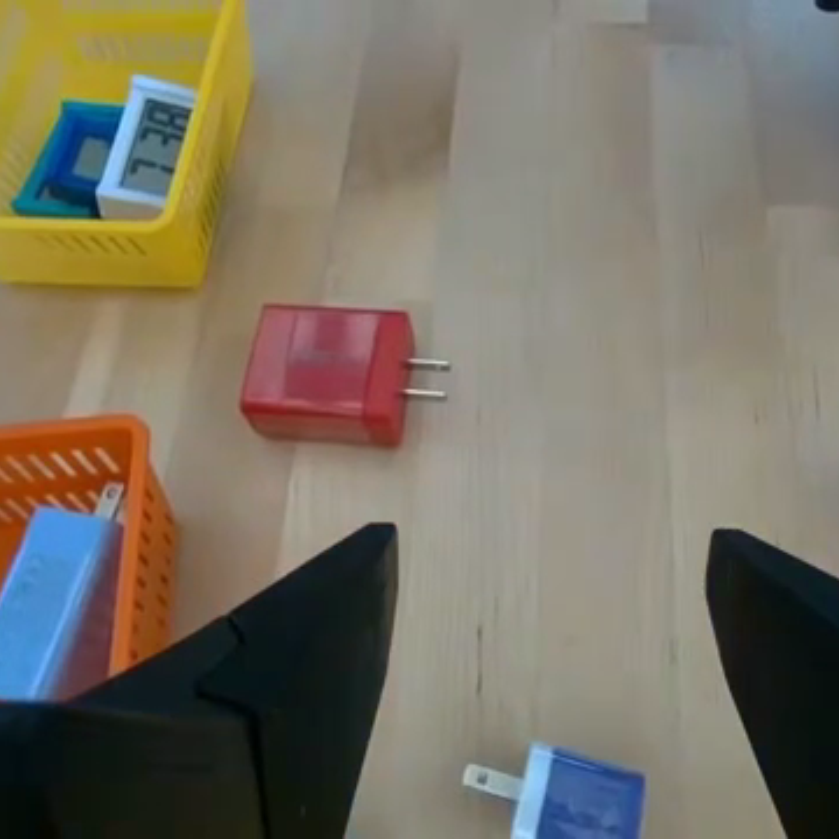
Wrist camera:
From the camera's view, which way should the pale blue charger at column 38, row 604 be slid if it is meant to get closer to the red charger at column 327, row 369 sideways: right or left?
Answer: right
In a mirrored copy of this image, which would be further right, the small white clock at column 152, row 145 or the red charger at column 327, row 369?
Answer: the small white clock
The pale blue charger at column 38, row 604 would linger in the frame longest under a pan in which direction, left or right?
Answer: left
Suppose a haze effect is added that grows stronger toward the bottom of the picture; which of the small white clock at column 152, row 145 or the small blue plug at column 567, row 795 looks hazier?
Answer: the small blue plug
